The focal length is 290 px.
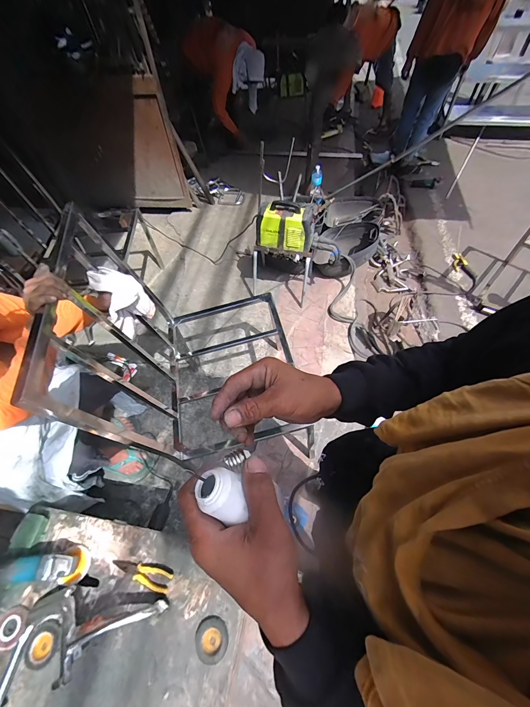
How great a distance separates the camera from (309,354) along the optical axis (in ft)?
5.222

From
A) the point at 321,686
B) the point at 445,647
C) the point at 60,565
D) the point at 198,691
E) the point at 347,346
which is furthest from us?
the point at 347,346

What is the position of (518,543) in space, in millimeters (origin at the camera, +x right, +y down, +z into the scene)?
(127, 95, 144)

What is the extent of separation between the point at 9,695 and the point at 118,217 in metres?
2.223

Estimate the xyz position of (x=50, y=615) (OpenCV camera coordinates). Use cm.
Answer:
(-56.2, 68.5, 75.0)

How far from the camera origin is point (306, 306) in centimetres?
177.5

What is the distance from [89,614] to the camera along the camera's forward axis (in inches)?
30.51

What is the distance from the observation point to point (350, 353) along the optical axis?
1.573 meters

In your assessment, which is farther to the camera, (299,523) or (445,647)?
(299,523)

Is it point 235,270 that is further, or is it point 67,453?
point 235,270

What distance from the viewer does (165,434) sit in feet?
4.551

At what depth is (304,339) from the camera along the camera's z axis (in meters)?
1.642

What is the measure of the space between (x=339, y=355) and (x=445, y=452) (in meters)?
1.392

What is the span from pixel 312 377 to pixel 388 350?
5.030 feet

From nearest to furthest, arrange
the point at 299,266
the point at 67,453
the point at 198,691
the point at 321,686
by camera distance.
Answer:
the point at 321,686 < the point at 198,691 < the point at 67,453 < the point at 299,266

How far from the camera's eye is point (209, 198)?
2.199 metres

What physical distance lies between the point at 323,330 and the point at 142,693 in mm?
1511

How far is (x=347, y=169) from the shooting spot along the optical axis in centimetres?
233.3

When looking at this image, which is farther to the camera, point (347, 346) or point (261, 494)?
point (347, 346)

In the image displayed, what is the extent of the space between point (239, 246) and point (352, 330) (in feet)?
3.246

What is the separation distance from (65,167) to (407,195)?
240.2 cm

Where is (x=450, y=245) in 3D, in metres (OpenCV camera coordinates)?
(1.290, -0.752, 1.990)

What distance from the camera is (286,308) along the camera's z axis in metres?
1.759
